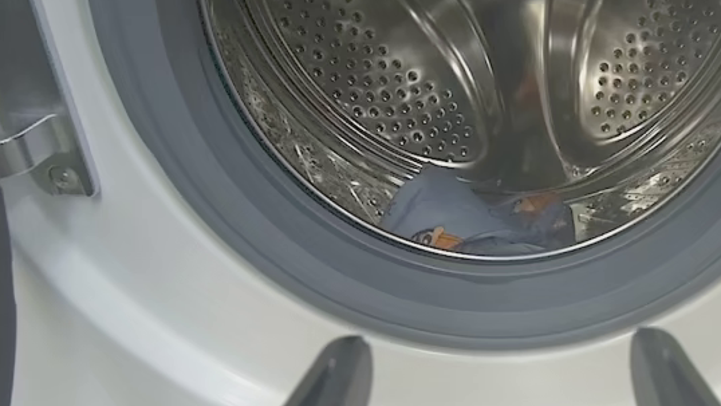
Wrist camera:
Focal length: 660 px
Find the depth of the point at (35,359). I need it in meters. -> Approximately 0.37 m.
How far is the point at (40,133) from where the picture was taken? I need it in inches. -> About 12 in.
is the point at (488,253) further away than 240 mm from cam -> yes
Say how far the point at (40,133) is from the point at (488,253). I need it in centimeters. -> Roughly 22 cm in a straight line.
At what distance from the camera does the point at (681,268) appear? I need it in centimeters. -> Around 30 cm.
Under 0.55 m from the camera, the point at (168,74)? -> yes
